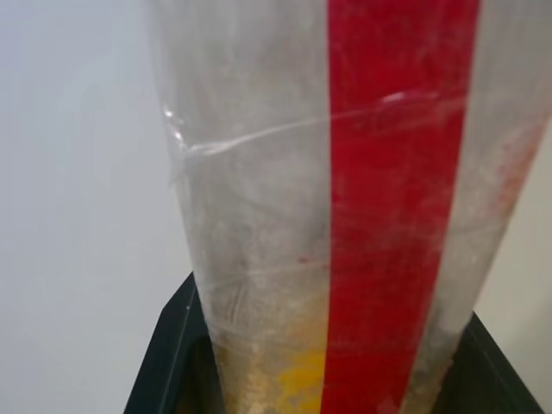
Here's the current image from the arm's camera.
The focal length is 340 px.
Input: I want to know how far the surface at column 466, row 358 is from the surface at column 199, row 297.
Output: 5.4 cm
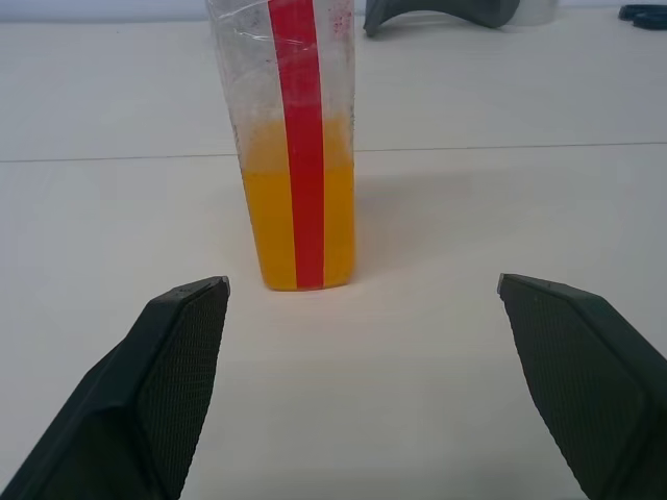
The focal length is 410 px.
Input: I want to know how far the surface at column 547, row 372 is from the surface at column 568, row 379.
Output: 0.7 cm
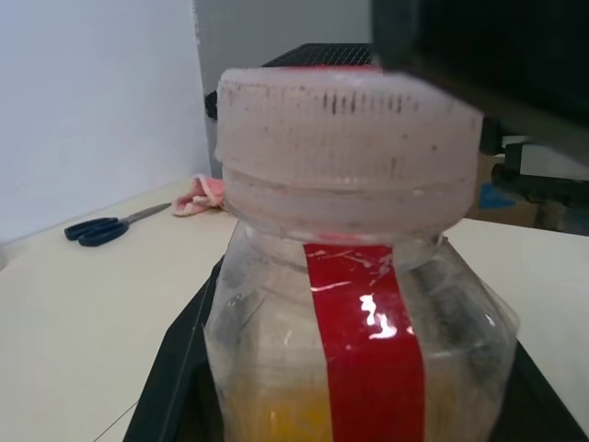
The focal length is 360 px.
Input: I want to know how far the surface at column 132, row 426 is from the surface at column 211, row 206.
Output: 60.4 cm
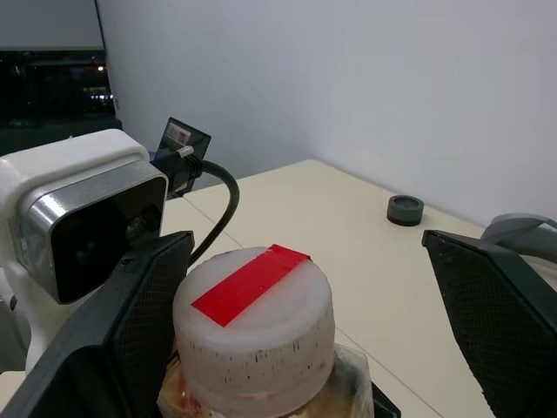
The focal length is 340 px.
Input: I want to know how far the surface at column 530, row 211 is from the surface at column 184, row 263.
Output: 67.6 cm
